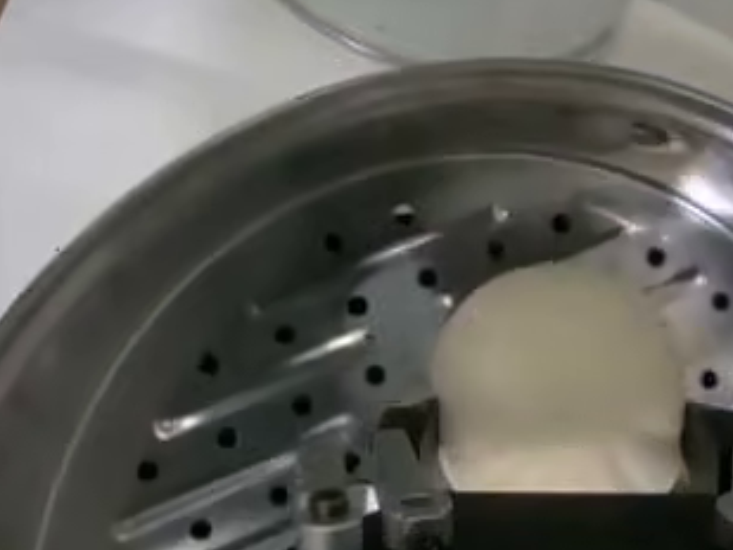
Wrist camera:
What's the camera's distance to the perforated tray at (233, 487)? (in cm)
27.9cm.
What's the camera's distance to the spot at (162, 98)? (in cm)
42.3cm.
What's the camera's distance to the spot at (29, 432)? (in cm)
22.7cm.
